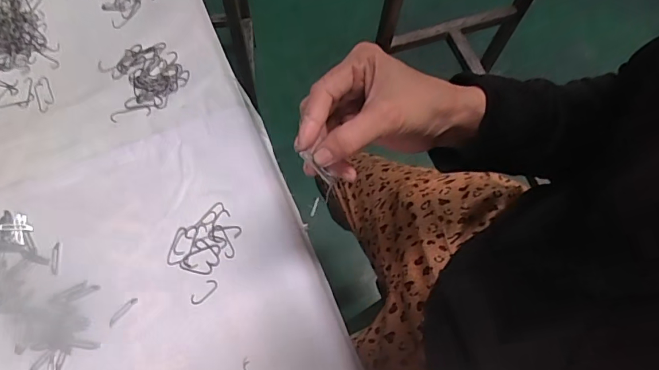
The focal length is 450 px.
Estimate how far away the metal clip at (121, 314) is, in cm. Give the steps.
Endpoints: (136, 298), (109, 325)
Actual size ~ 3.7 cm
Size in pixels = sqrt((136 - 109)**2 + (325 - 298)**2) = 38 px
Distance = focal length * actual size / size in pixels = 450 * 3.7 / 38 = 43.8 cm
